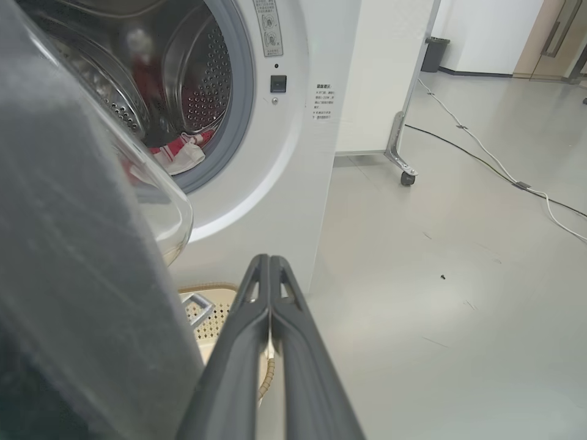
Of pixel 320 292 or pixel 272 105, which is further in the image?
pixel 320 292

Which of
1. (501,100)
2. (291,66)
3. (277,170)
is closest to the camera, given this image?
(291,66)

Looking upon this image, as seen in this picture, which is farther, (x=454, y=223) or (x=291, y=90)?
(x=454, y=223)

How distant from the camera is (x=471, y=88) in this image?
2.75 meters

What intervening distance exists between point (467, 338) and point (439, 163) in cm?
95.1

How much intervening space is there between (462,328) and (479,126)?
5.390ft

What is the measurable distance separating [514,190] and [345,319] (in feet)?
3.38

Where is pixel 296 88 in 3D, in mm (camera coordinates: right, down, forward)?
(5, -177, 410)

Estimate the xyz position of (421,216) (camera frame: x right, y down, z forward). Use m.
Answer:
(0.436, -0.011, 1.040)

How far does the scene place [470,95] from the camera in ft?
8.27

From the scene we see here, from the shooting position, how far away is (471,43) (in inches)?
115.19

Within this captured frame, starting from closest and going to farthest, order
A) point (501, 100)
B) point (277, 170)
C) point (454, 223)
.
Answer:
point (277, 170)
point (454, 223)
point (501, 100)

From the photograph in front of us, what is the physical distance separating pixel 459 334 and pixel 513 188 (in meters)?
0.89

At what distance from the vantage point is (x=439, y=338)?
25.61 inches

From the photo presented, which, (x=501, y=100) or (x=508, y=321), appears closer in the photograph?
(x=508, y=321)

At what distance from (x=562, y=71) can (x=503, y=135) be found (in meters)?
2.80

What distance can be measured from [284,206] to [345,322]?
1.061 ft

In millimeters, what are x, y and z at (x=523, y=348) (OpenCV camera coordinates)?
(504, 282, 649)

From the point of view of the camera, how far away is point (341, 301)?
707mm

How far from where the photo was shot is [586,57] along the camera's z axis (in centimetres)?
342.3

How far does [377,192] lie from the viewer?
3.739 ft

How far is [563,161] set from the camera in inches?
61.60

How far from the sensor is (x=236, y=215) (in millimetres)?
488
